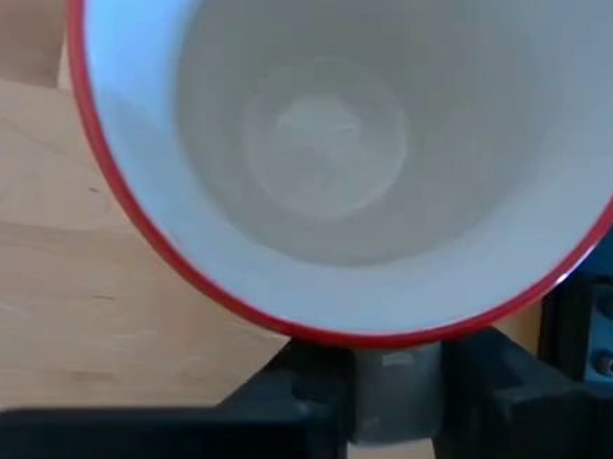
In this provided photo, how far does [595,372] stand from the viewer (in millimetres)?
148

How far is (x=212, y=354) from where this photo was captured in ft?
0.534

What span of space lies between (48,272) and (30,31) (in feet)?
0.262

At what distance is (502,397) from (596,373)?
0.120 meters

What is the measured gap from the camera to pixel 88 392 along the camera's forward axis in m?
0.159

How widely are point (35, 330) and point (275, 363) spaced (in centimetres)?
12.5

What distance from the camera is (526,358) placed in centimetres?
6.5

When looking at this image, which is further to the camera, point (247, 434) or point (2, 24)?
point (2, 24)

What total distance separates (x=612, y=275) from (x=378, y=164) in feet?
0.314

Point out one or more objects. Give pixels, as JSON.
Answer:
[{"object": "red-rimmed mug", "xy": [365, 133]}]

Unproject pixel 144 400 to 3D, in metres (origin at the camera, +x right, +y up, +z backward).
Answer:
(-0.056, -0.059, -0.161)

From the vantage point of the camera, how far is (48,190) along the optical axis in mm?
157

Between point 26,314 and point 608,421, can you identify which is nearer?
point 608,421

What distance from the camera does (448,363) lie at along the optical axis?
75 millimetres

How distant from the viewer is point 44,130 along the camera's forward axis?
0.157m

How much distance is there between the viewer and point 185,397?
162 millimetres

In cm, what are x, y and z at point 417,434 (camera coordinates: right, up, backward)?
(2.0, -3.7, -8.0)
